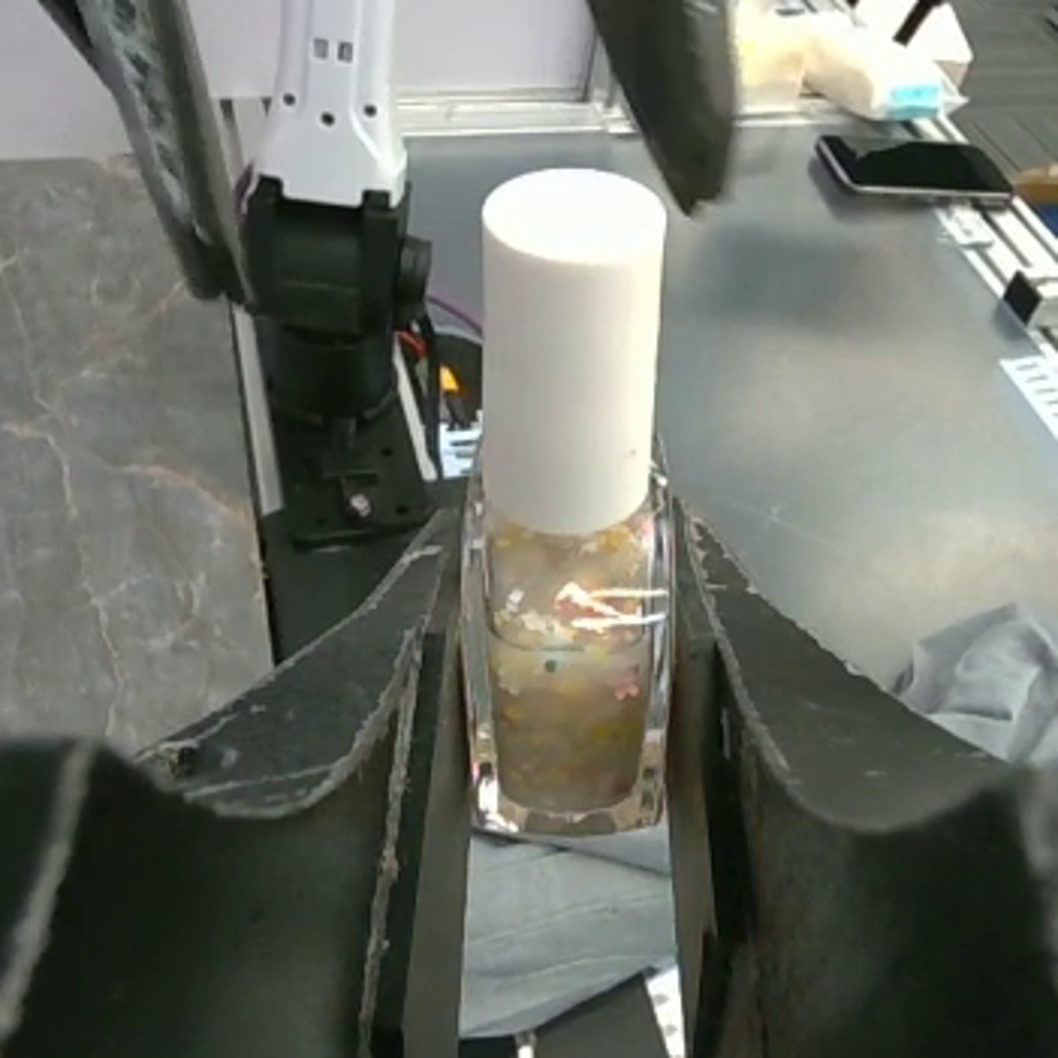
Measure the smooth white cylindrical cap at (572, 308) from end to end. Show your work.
Actual size ≈ 3.2 cm
Edges: (570, 532), (574, 170)
Size in the image = √((574 − 570)² + (532 − 170)²) = 362 px
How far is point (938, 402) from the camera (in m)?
0.727
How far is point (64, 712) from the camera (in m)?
0.492
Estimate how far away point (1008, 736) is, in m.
0.475
